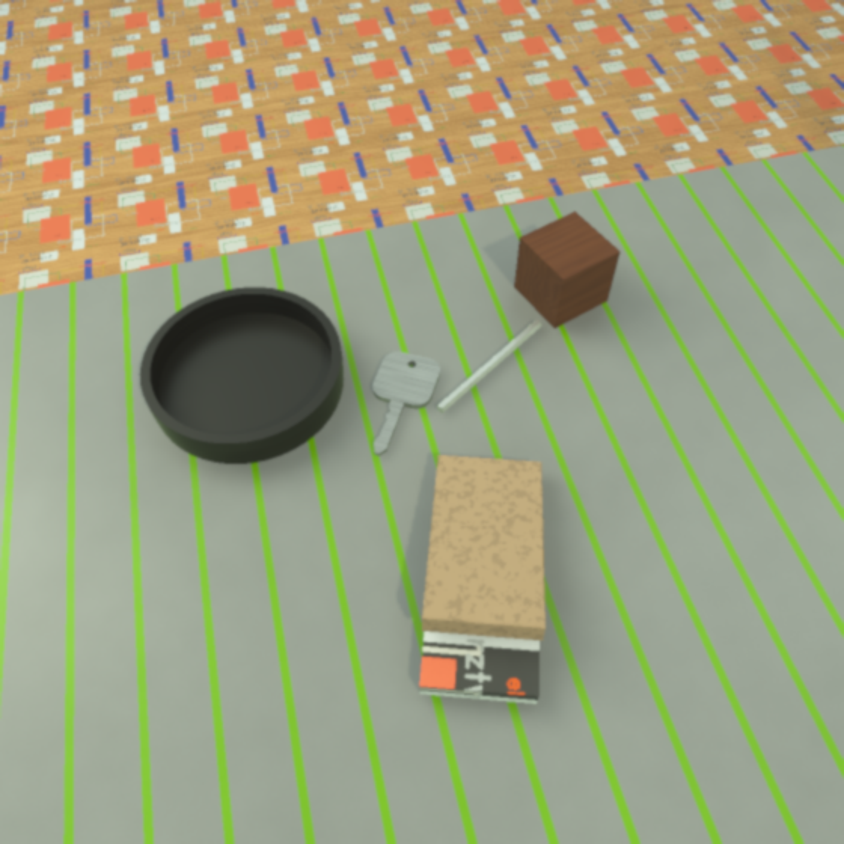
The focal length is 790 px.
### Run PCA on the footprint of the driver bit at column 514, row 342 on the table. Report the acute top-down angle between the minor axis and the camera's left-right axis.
45 deg

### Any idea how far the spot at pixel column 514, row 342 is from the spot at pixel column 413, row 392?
2 in

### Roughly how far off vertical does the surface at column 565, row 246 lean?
90 deg

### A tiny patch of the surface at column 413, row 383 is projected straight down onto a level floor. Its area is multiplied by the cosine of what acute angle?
0 deg

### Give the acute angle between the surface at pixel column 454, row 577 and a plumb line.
80 deg

